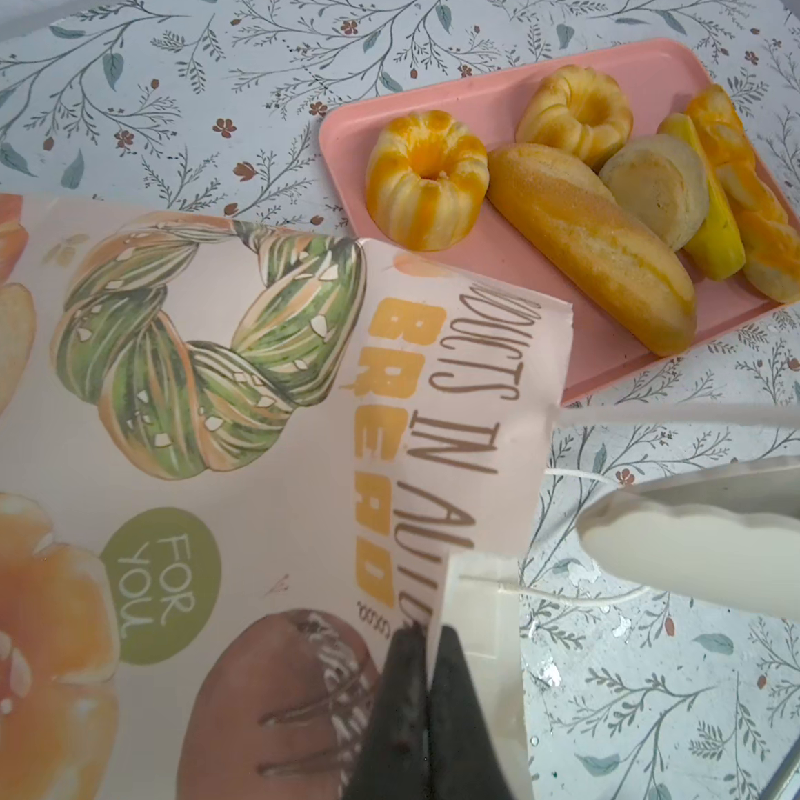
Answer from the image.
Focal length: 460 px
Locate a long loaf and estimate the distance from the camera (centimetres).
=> (590, 243), 33 centimeters
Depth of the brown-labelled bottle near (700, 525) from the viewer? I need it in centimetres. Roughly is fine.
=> not found
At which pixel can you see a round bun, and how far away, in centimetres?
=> (654, 186), 33 centimeters
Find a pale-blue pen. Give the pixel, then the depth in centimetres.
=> not in this picture
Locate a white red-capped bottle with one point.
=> not visible
